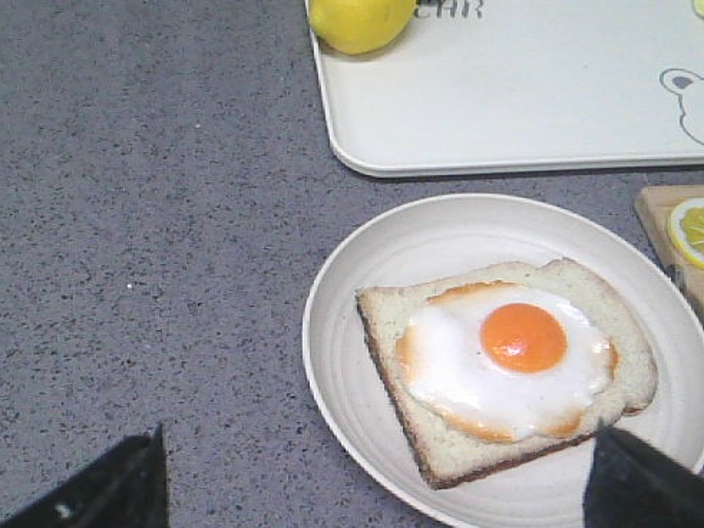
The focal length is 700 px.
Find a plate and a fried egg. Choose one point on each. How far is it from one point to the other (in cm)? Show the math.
Plate: pixel (435, 237), depth ≈ 39.6 cm
Fried egg: pixel (502, 357), depth ≈ 33.2 cm
Difference in the image plane ≈ 6.9 cm
Depth difference = 39.6 - 33.2 = 6.4 cm
Total distance = √(difference in the image plane² + depth difference²) = √(6.9² + 6.4²) = 9.4 cm
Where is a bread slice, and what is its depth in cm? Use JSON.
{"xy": [450, 458], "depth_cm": 30.8}
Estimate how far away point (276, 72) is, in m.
0.491
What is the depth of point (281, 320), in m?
0.366
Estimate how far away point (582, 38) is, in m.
0.546
